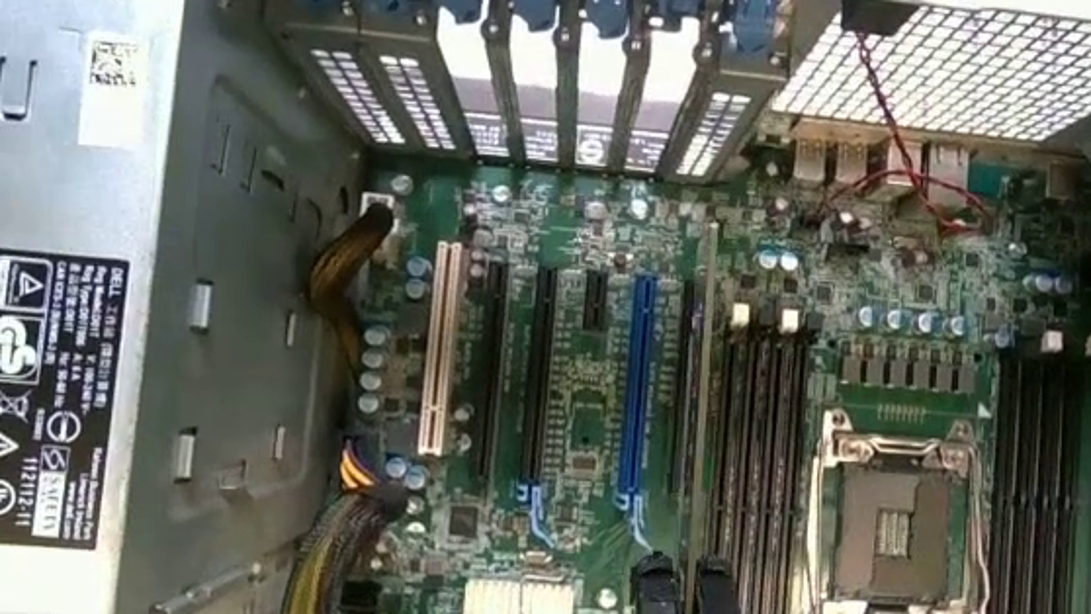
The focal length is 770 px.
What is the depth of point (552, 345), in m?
0.317
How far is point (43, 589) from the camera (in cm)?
16.6
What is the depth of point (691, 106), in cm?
25.0
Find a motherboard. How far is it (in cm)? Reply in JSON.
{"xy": [745, 372], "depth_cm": 32.8}
